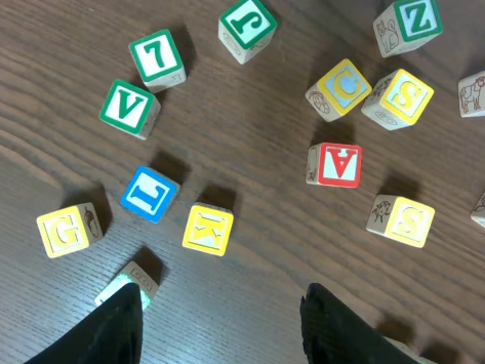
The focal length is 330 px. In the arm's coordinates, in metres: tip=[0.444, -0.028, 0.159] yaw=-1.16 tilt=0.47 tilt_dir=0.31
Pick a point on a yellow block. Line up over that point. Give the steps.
Yellow block: at (209, 225)
Spot straight below the gripper: (208, 235)
Error right in the picture ≈ 0.001 m
Error up in the picture ≈ 0.007 m
Picture right, in the arm's axes = (cos(yaw), sin(yaw)) = (cos(-1.16), sin(-1.16)) = (0.399, -0.917)
Picture up, in the arm's axes = (-sin(yaw), cos(yaw)) = (0.917, 0.399)
Move = error right * picture right + error up * picture up = 0.001 * (0.399, -0.917) + 0.007 * (0.917, 0.399) = (0.007, 0.002) m
New position = tip + move = (0.444, -0.028) + (0.007, 0.002) = (0.451, -0.026) m
Distance to move = sqrt(0.007^2 + 0.002^2) = 0.007 m
Lined up already (within 0.02 m)? 0.007 < 0.02, so yes
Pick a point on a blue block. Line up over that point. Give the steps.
Blue block: at (150, 193)
Spot straight below the gripper: (208, 235)
Error right in the picture ≈ -0.040 m
Error up in the picture ≈ 0.028 m
Picture right, in the arm's axes = (cos(yaw), sin(yaw)) = (cos(-1.16), sin(-1.16)) = (0.399, -0.917)
Picture up, in the arm's axes = (-sin(yaw), cos(yaw)) = (0.917, 0.399)
Move = error right * picture right + error up * picture up = -0.040 * (0.399, -0.917) + 0.028 * (0.917, 0.399) = (0.010, 0.048) m
New position = tip + move = (0.444, -0.028) + (0.010, 0.048) = (0.454, 0.020) m
Distance to move = sqrt(0.010^2 + 0.048^2) = 0.049 m
Lined up already (within 0.02 m)? 0.049 >= 0.02, so no
